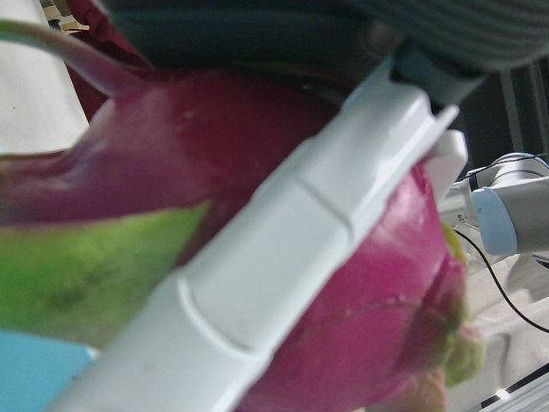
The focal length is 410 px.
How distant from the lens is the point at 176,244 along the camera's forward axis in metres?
0.083

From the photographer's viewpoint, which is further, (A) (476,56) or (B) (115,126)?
(B) (115,126)

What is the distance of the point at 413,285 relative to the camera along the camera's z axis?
0.096 m

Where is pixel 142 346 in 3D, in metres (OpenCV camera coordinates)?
(-0.020, 0.022, 0.063)

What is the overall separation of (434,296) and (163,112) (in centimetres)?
8.0

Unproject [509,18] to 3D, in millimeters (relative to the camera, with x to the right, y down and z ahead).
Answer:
(39, -31, 67)

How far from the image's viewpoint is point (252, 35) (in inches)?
3.56

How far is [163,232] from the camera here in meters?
0.083

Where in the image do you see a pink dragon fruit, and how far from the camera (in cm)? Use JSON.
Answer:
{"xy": [364, 304], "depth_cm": 9.0}

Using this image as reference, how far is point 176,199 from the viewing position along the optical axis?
0.087 meters

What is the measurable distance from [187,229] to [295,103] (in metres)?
0.040

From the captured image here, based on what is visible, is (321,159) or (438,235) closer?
(321,159)

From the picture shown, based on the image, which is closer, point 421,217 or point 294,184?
point 294,184

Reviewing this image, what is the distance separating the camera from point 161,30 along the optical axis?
0.093 meters

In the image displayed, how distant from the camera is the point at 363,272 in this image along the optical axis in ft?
0.295

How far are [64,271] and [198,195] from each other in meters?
0.031

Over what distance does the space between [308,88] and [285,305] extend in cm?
5.7

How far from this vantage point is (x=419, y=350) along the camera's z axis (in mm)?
102
